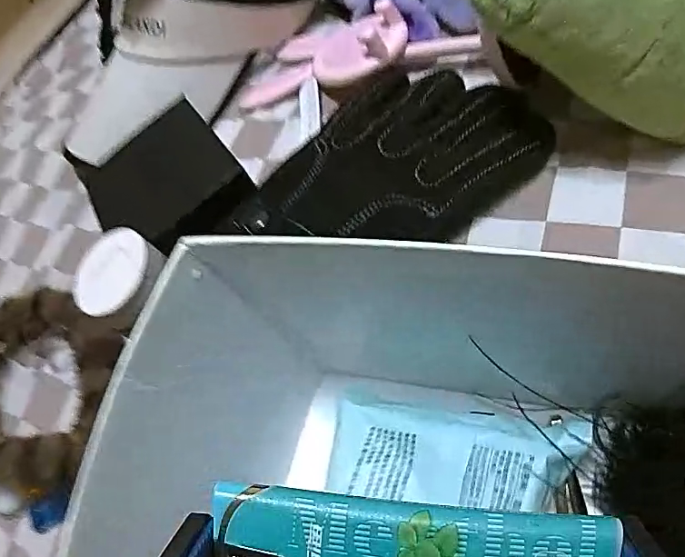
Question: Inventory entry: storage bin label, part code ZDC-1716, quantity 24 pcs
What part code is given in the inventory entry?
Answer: The part code is ZDC-1716.

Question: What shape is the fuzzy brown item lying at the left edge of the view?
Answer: It is ring-shaped, with an open middle.

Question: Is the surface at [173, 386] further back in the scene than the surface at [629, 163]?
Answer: nope

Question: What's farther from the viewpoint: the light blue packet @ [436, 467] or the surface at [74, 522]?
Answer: the light blue packet @ [436, 467]

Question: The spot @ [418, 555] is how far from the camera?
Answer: 9.4cm

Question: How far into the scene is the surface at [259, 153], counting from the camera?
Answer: 39.0cm

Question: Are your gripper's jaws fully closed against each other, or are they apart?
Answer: They are apart, with a teal item spanning the gap between them.

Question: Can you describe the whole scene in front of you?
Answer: An open pale box sits on a checkered surface, with a light blue packet and something dark and hairy inside it. A teal item with a green leaf design is between your gripper's jaws at the bottom of the view. Beyond the box are a black glove with pale stitching, a black boxy item, and some pink and green things.

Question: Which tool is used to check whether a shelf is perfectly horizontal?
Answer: A spirit level

